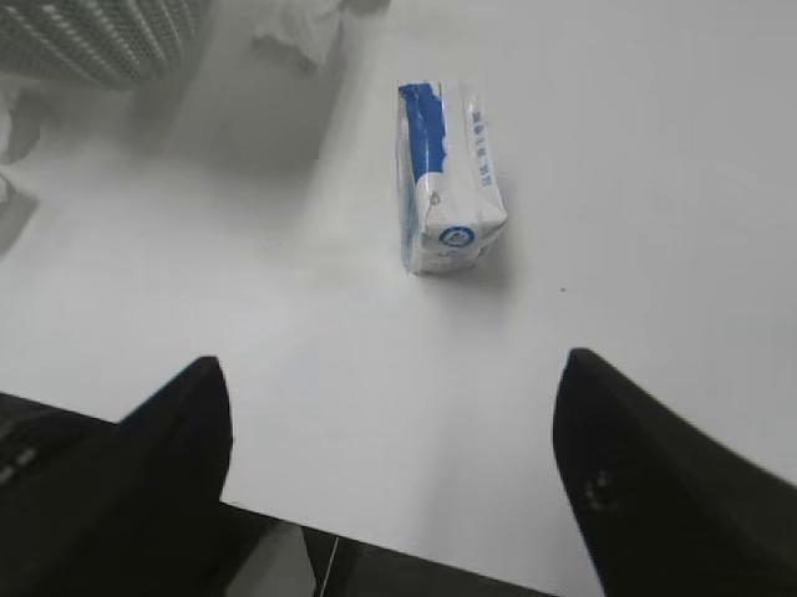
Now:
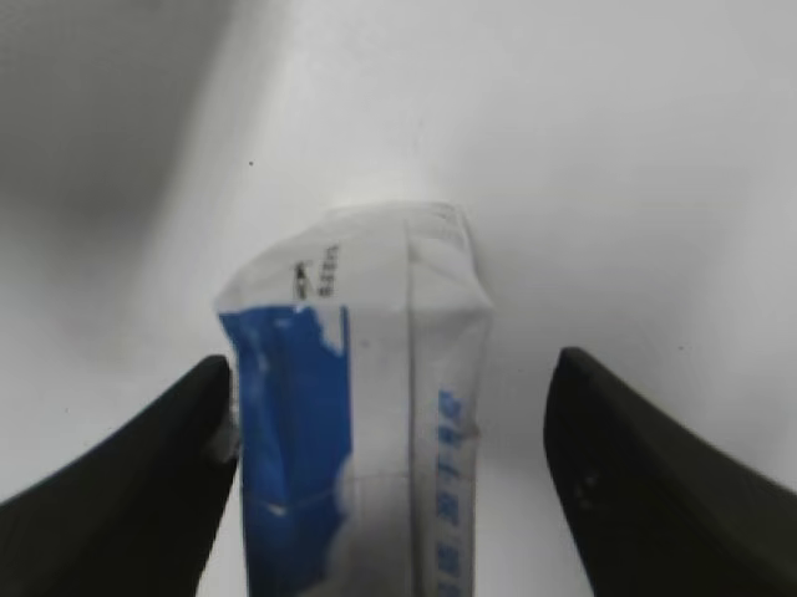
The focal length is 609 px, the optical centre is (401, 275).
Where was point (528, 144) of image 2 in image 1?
[496, 123]
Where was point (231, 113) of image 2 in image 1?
[345, 123]
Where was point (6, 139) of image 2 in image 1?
[229, 147]
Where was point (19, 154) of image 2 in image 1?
[236, 154]
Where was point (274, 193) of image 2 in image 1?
[369, 160]
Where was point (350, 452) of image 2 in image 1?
[445, 135]
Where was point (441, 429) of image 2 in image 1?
[476, 128]
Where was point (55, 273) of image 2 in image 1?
[251, 214]
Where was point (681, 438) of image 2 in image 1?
on the gripper
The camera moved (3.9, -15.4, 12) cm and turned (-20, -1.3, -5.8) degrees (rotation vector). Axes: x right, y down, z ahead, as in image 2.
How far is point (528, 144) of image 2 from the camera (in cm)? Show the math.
In image 1: (496, 123)
Lens distortion: small
Without the rotation = (496, 123) rotated by (20, 1.3, 5.8) degrees = (557, -123)
Parallax in y = -123 - 144 = -267 px
Pixels from centre = -123 - 275 = -398 px
Depth = (focal length * move down - pixels from centre * move ahead) / parallax = (609 * (-15.4) - (-398) * 12) / (-267) = (-9378.6 - (-4776)) / (-267) = -4602.6 / (-267) = 17.2 cm
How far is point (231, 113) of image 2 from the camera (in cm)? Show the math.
In image 1: (345, 123)
Lens distortion: small
Without the rotation = (345, 123) rotated by (20, 1.3, 5.8) degrees = (381, -141)
Parallax in y = -141 - 113 = -254 px
Pixels from centre = -141 - 275 = -416 px
Depth = (focal length * move down - pixels from centre * move ahead) / parallax = (609 * (-15.4) - (-416) * 12) / (-254) = (-9378.6 - (-4992)) / (-254) = -4386.6 / (-254) = 17.3 cm
